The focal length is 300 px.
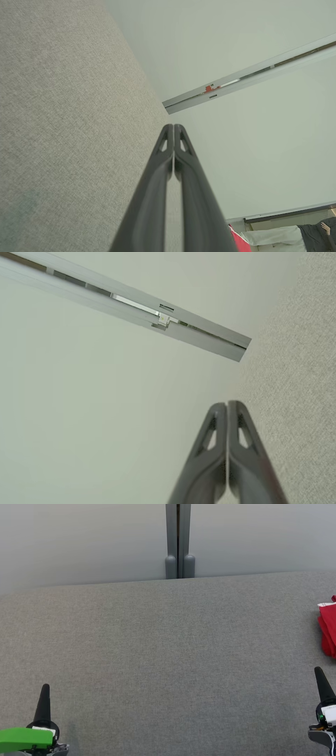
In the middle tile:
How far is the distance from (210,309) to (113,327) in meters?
0.244

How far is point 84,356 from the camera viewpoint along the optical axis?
0.819 meters

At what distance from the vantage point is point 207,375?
827 mm

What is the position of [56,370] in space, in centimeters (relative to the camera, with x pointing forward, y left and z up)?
(84.4, 29.0, 1.9)

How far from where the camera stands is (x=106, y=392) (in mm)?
872

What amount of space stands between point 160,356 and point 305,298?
1.729 feet

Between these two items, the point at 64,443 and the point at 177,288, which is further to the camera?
the point at 64,443

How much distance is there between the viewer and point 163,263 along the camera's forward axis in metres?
0.692

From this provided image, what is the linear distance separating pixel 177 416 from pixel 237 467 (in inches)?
32.83

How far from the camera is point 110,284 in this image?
72.3cm

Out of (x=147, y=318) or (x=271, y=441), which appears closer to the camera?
(x=271, y=441)

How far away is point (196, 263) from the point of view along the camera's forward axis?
68.5 centimetres

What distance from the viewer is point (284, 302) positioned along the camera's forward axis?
36.3 centimetres

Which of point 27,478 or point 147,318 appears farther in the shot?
point 27,478

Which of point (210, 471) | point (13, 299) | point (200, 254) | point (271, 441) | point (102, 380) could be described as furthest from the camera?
point (102, 380)

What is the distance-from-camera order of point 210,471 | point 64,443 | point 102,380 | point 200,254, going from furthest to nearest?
point 64,443, point 102,380, point 200,254, point 210,471

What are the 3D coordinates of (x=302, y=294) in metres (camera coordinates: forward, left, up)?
(0.315, -0.150, 0.094)

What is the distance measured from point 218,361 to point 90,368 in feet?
1.119

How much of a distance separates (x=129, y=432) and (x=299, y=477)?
0.764 meters

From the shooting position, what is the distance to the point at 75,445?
98.1 centimetres

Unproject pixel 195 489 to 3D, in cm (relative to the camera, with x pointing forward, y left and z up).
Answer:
(6.9, -0.6, -2.6)

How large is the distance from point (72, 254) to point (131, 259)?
0.127 metres

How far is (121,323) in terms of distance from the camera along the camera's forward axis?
770 mm
